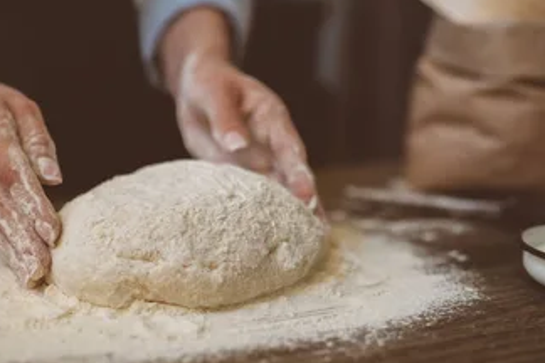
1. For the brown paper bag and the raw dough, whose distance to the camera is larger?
the brown paper bag
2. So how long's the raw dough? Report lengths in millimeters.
197 millimetres
